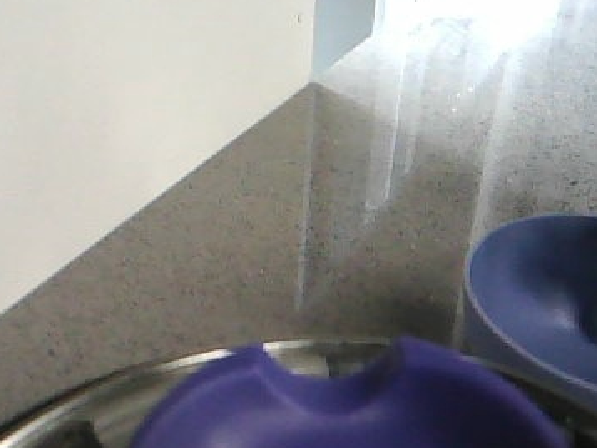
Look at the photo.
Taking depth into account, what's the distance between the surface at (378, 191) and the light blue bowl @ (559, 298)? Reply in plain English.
17.9 cm or so.
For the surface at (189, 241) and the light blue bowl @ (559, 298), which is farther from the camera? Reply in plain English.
It would be the surface at (189, 241).
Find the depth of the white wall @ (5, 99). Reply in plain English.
I'd say 41.3 cm.
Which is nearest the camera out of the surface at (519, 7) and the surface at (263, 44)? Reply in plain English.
The surface at (263, 44), I think.
